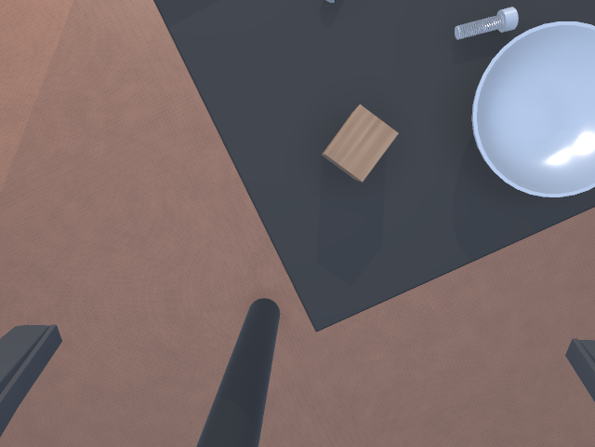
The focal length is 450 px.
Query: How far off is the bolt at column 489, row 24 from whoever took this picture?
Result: 38.9 centimeters
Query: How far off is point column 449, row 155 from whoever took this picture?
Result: 41.9 centimeters
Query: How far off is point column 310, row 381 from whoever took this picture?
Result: 129.0 centimeters
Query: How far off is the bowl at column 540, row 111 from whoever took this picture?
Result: 40.8 centimeters
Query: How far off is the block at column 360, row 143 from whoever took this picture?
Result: 36.2 centimeters
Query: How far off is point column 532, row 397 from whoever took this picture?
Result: 128.5 centimeters
